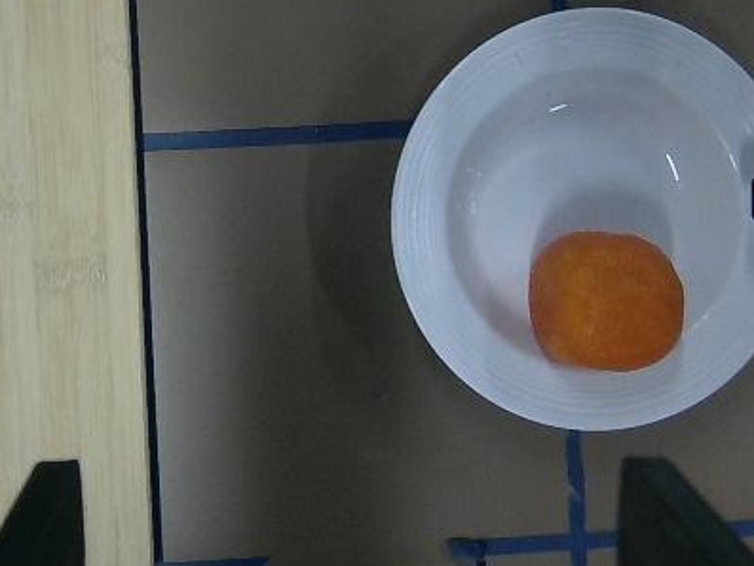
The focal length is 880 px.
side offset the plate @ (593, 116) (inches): right: 6.3
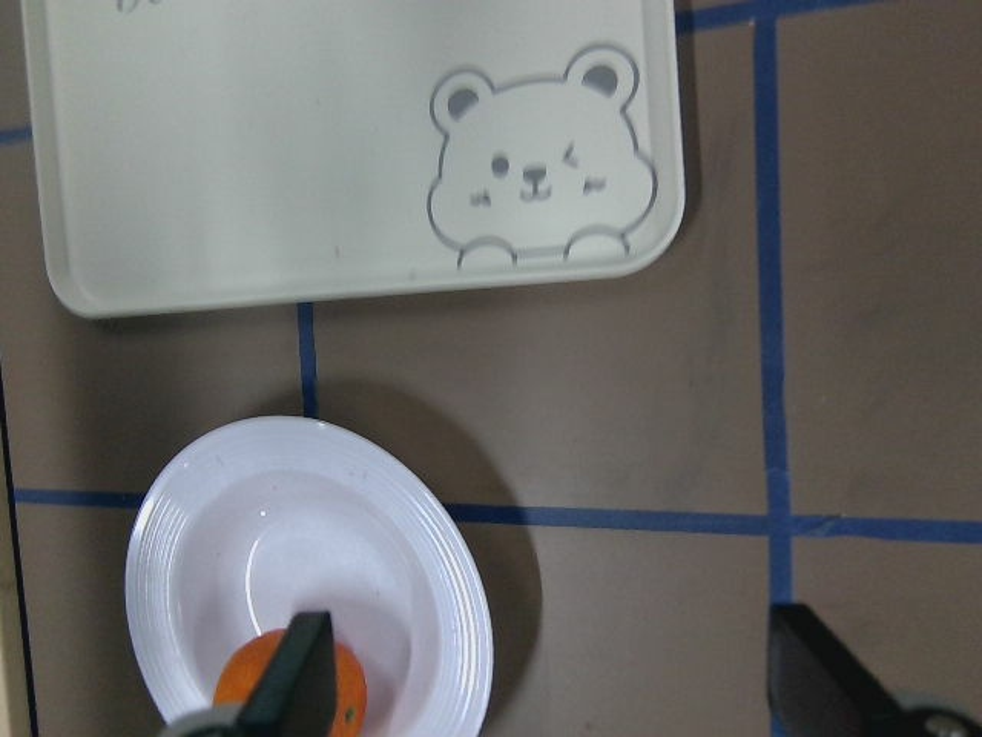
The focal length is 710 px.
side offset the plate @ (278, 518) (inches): left: 5.3
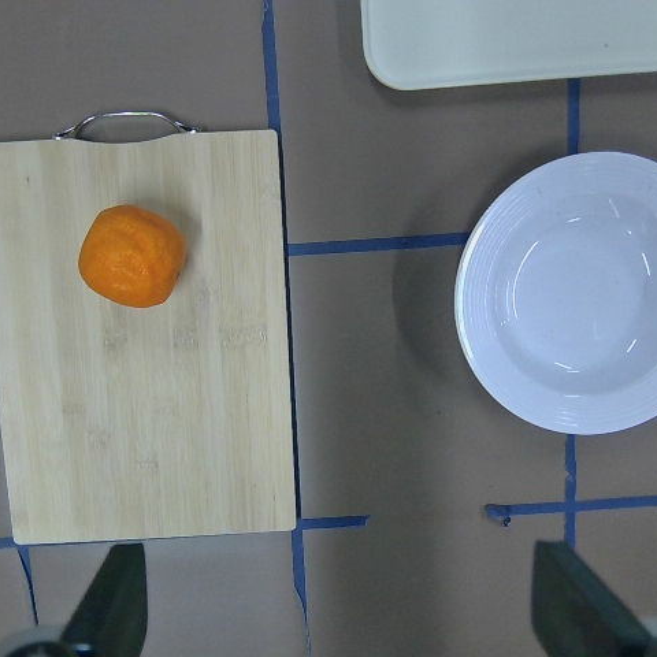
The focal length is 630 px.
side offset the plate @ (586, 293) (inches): right: 9.2
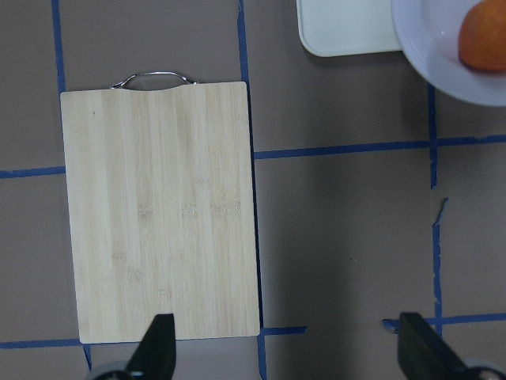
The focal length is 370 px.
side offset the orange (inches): right: 8.2
